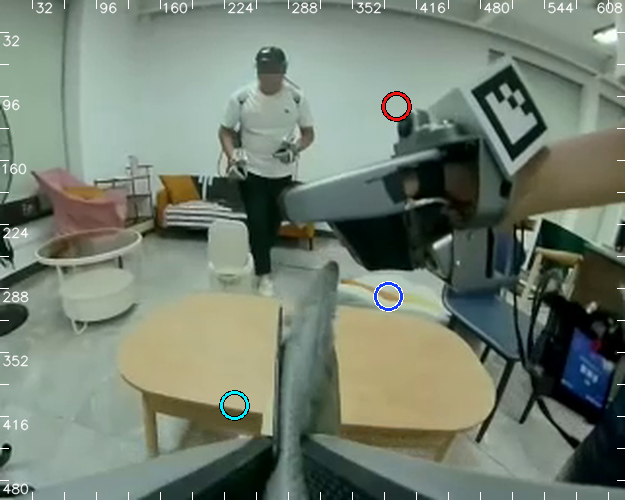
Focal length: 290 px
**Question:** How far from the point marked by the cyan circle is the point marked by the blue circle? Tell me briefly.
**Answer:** 3.6 ft

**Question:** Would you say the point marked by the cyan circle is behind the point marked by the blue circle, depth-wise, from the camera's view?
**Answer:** No.

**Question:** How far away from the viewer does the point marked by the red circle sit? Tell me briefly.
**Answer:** Its depth is about 10.8 ft.

